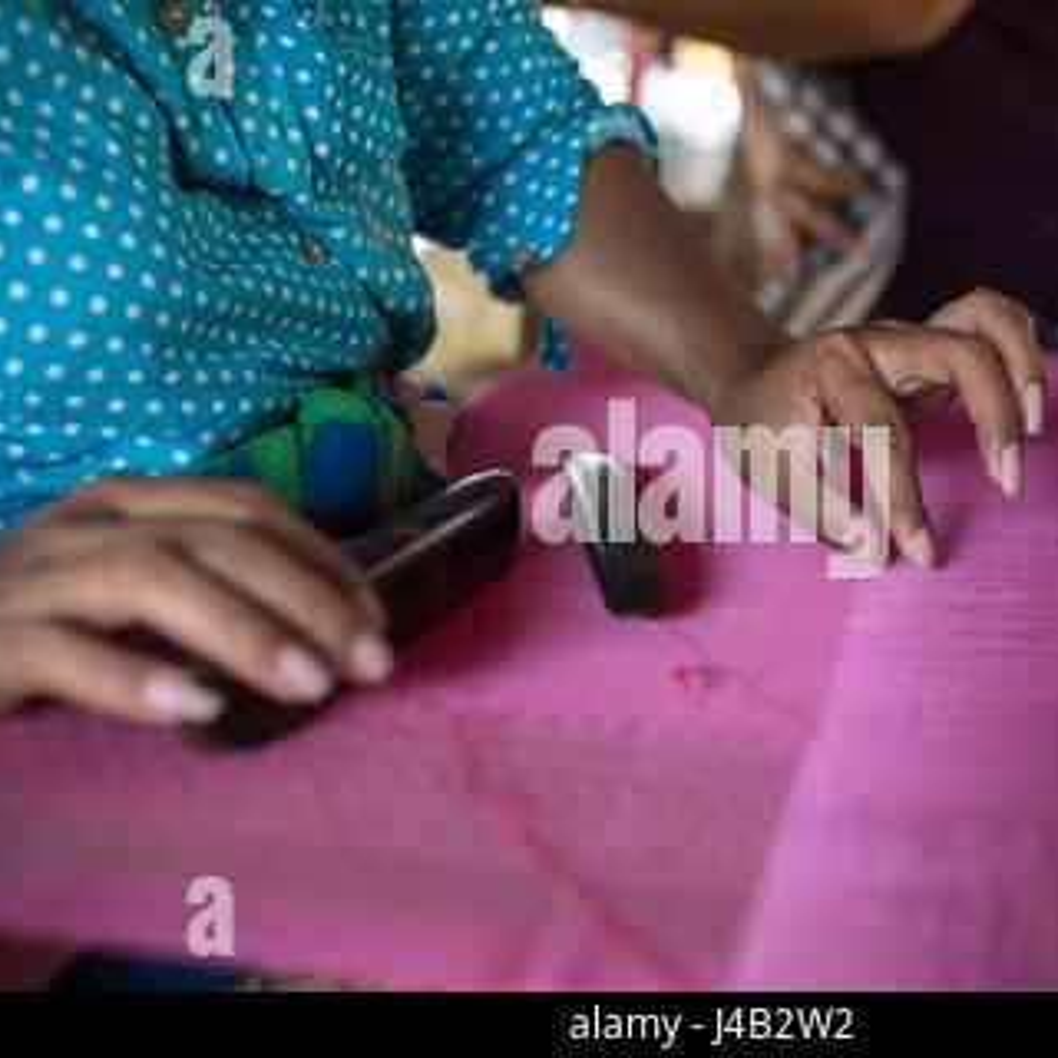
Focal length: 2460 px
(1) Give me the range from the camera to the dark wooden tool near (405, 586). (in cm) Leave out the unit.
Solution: 106.1
